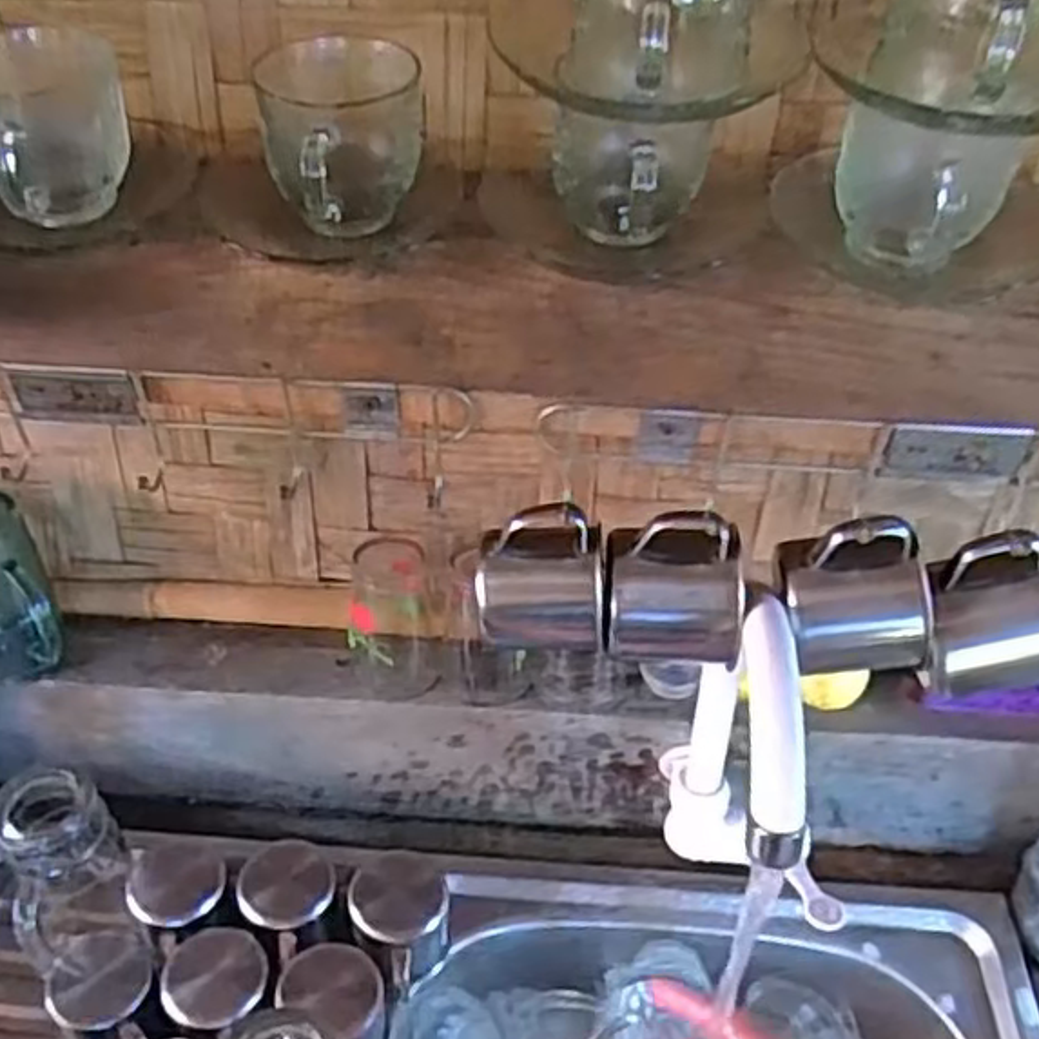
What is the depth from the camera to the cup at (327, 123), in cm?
51.3
